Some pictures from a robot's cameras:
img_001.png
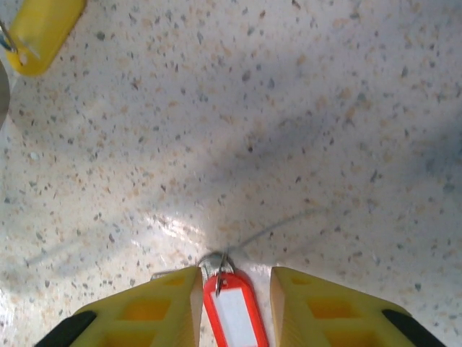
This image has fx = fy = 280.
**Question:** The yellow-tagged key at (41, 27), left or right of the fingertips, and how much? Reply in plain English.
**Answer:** For the yellow-tagged key at (41, 27): 8.1 cm left.

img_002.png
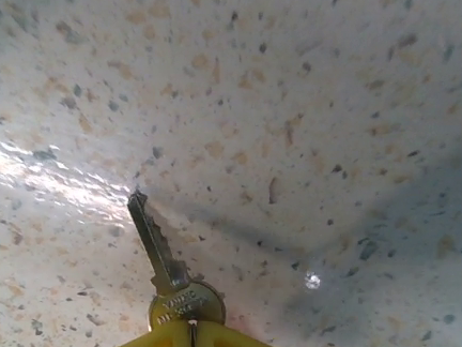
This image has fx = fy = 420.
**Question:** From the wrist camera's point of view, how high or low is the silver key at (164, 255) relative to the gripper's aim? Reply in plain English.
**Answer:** Roughly 1.2 cm up.

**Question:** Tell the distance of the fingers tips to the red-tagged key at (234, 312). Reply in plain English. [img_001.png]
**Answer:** The fingertips are 3.9 cm from the red-tagged key at (234, 312).

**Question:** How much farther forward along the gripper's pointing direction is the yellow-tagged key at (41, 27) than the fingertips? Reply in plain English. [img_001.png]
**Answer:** Something like 6.3 cm.

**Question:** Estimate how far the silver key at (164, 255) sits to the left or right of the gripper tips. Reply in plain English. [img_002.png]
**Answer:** Estimate: 0.8 cm left.

